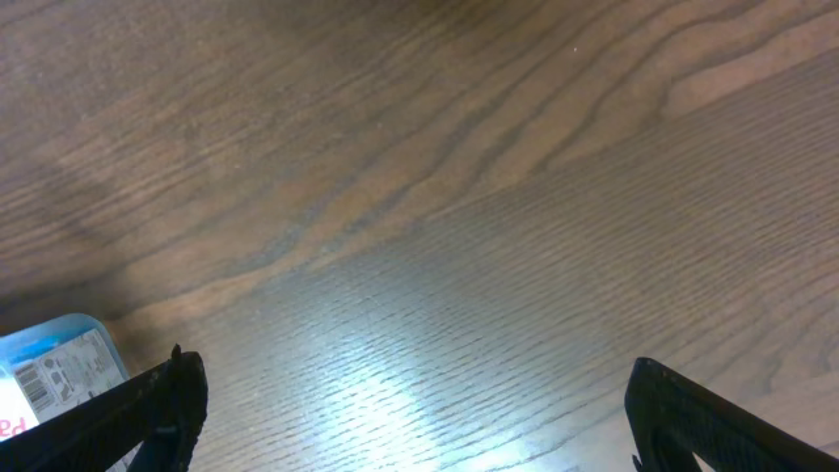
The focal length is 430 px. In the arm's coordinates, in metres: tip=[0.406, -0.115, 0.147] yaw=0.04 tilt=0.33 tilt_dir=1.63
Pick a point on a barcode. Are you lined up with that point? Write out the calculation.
Barcode: at (36, 392)
Where the gripper would land: (418, 266)
Gap right in the picture: about -0.186 m
Gap up in the picture: about -0.056 m
Picture right, in the arm's axes = (cos(yaw), sin(yaw)) = (cos(0.04), sin(0.04)) = (0.999, 0.040)
Picture up, in the arm's axes = (-sin(yaw), cos(yaw)) = (-0.040, 0.999)
Move = gap right * picture right + gap up * picture up = -0.186 * (0.999, 0.040) + (-0.056) * (-0.040, 0.999) = (-0.184, -0.063) m
Goal = tip + move = (0.406, -0.115) + (-0.184, -0.063) = (0.222, -0.178) m
Distance to move = sqrt((-0.184)^2 + (-0.063)^2) = 0.194 m
Lined up (within 0.02 m)? 0.194 >= 0.02, so no
